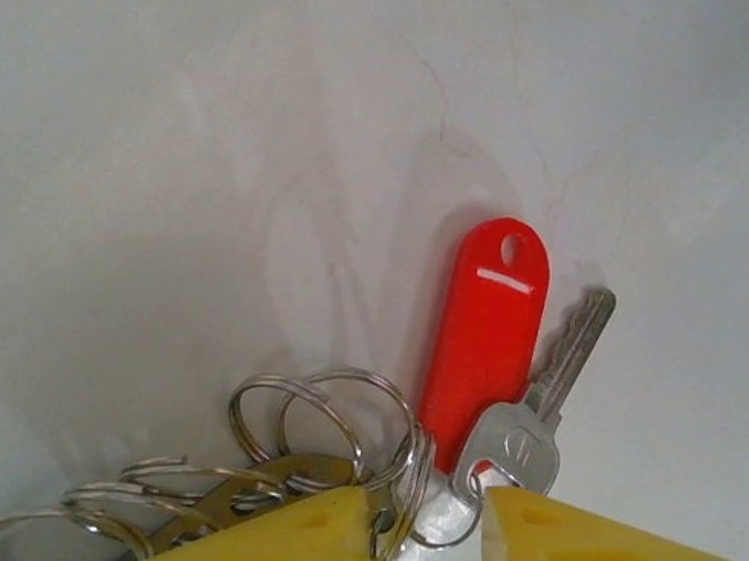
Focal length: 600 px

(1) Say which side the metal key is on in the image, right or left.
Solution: Right.
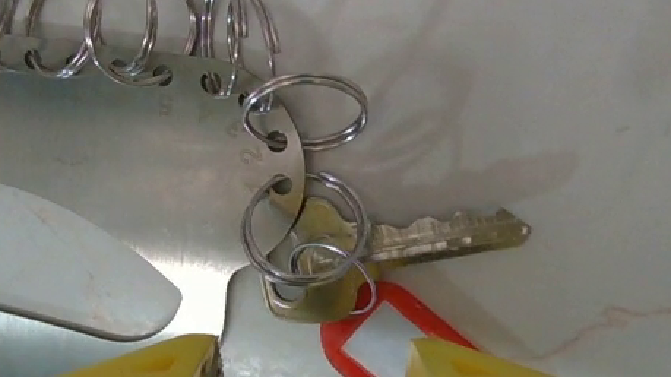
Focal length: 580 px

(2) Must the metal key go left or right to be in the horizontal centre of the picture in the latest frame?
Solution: Left.
